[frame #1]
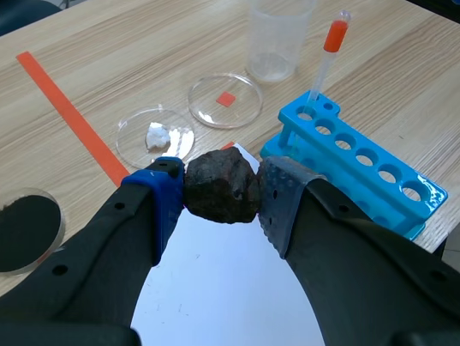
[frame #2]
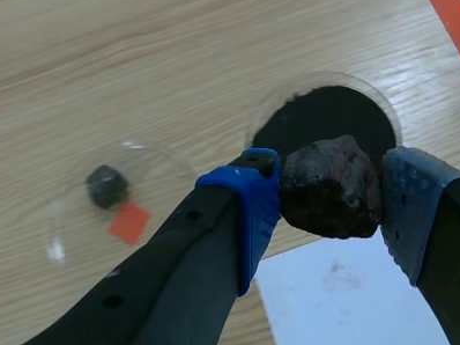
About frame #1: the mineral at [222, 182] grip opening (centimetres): 3.0
